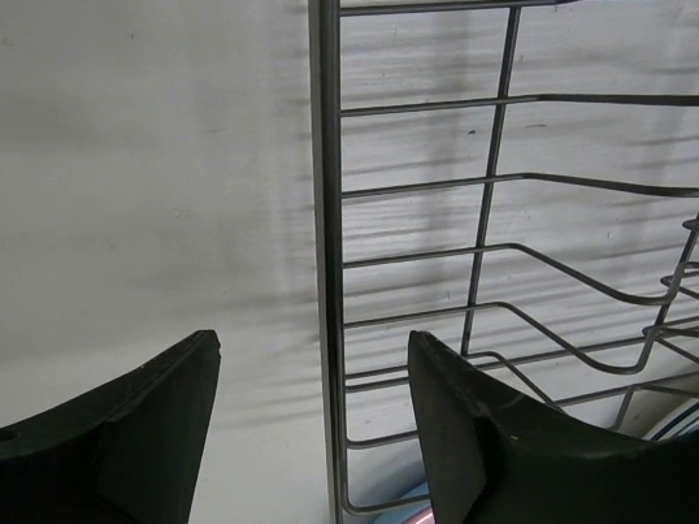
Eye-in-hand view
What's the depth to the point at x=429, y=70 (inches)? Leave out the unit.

7.7

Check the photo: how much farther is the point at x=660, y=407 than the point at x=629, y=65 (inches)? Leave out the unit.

5.6

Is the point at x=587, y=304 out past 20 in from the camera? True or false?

false

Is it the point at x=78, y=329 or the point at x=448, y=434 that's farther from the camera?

point at x=78, y=329

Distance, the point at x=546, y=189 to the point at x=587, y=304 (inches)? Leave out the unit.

3.4

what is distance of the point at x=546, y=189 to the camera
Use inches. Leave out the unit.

9.4

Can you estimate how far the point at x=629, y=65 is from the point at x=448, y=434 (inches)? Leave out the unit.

7.6

